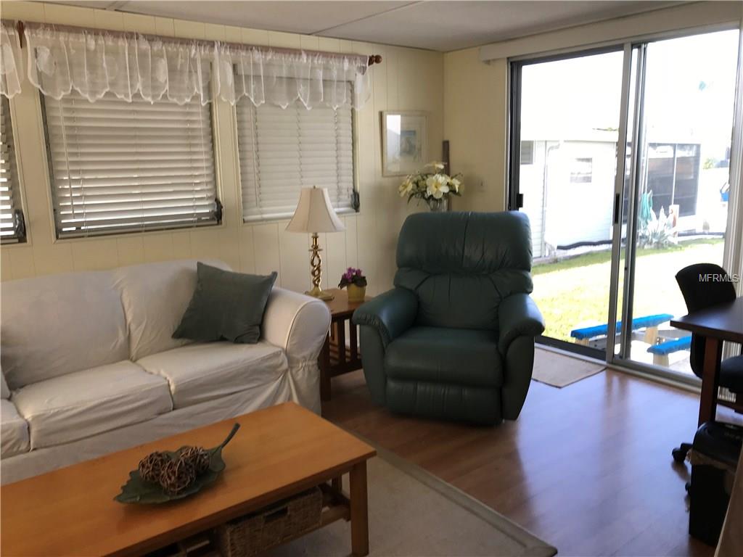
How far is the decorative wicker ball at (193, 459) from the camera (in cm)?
177.6
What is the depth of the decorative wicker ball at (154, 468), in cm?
185.7
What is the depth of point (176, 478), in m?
1.734
